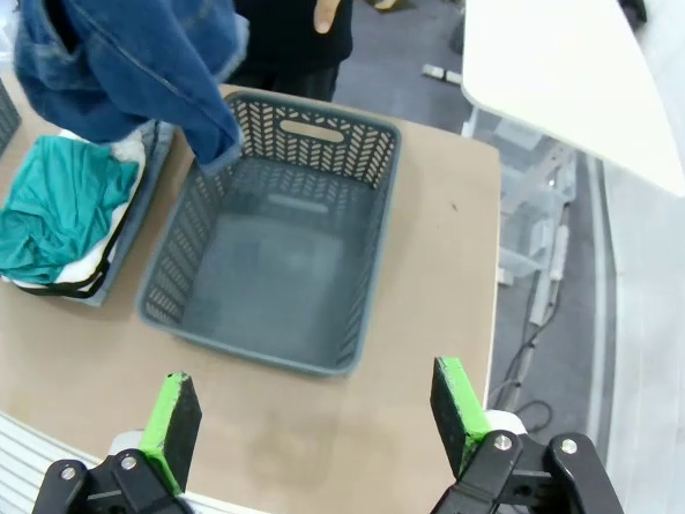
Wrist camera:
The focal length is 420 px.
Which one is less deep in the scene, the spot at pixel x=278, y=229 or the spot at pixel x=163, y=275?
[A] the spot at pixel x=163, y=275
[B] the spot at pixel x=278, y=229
[A] the spot at pixel x=163, y=275
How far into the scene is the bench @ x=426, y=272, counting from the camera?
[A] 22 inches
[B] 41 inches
[A] 22 inches
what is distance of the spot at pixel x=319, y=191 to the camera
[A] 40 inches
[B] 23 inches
[B] 23 inches
